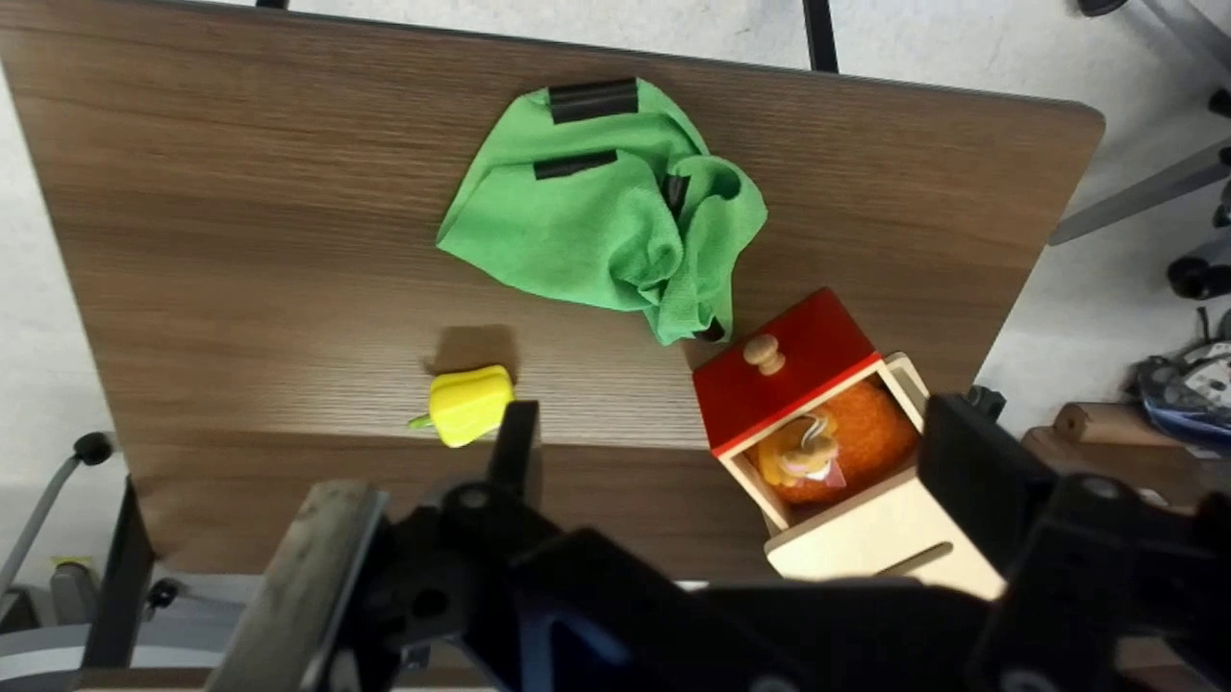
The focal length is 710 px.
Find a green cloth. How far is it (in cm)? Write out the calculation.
Location: (577, 230)
Opposite edges: (481, 147), (744, 247)
Span in the image = sqrt((744 - 481)**2 + (247 - 147)**2) = 281 px
True span ~ 16.8 cm
Distance from the camera = focal length * true span / span in the image = 710 * 16.8 / 281 = 42.4 cm
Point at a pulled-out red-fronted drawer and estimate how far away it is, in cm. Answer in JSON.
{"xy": [809, 350], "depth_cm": 45.1}
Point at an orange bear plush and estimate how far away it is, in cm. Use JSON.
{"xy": [866, 432], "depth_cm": 46.4}
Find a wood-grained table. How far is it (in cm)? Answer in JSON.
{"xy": [239, 239], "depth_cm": 44.0}
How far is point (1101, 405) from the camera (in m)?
1.569
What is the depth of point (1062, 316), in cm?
143.3
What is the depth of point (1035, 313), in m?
1.424
